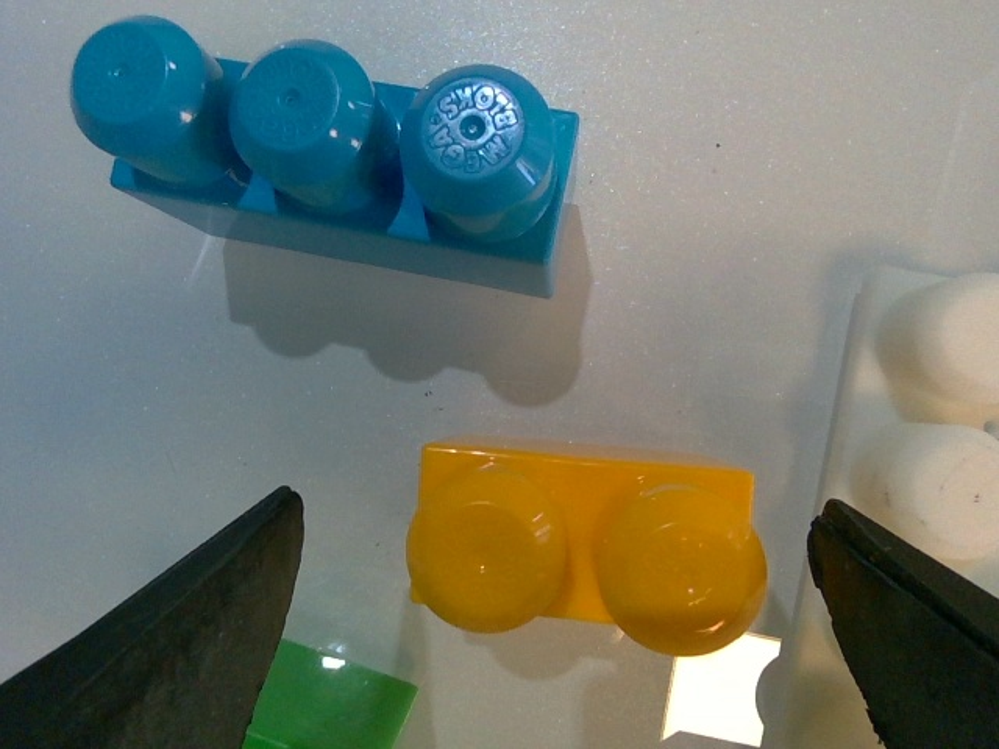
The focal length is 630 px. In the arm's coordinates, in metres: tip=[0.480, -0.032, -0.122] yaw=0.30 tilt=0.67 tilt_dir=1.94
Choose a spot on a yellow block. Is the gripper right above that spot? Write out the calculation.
Yellow block: at (586, 546)
Going straight down, the gripper lands at: (552, 513)
Error right in the image ~ 0.006 m
Error up in the image ~ -0.006 m
Image right, in the arm's axes = (cos(yaw), sin(yaw)) = (cos(0.30), sin(0.30)) = (0.955, 0.296)
Image up, in the arm's axes = (-sin(yaw), cos(yaw)) = (-0.296, 0.955)
Move = error right * image right + error up * image up = 0.006 * (0.955, 0.296) + (-0.006) * (-0.296, 0.955) = (0.008, -0.004) m
Goal = tip + move = (0.480, -0.032) + (0.008, -0.004) = (0.488, -0.036) m
Distance to move = sqrt(0.008**2 + (-0.004)**2) = 0.009 m
Lined up (within 0.02 m)? 0.009 < 0.02, so yes
